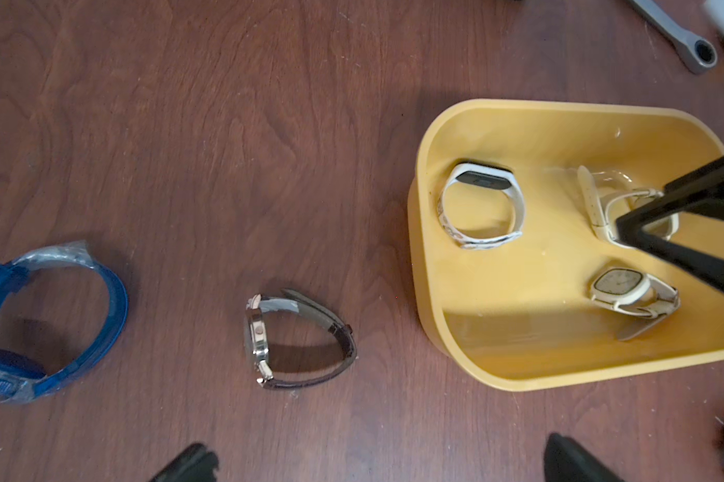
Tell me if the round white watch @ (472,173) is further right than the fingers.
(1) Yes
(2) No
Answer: 1
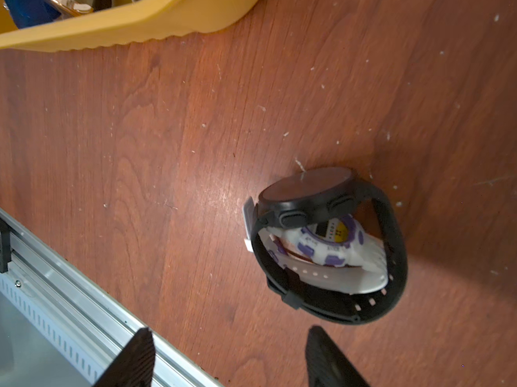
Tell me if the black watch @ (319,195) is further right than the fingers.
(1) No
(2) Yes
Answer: 2
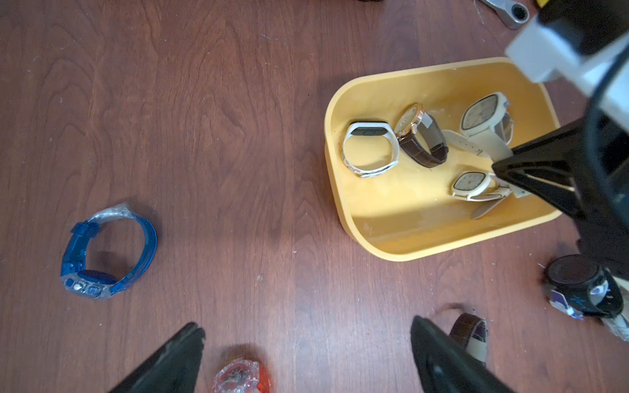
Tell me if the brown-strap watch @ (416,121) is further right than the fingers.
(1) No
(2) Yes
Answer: 2
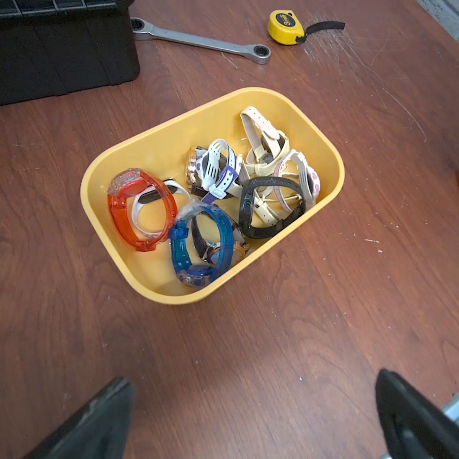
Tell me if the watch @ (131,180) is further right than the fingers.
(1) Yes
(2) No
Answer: 2
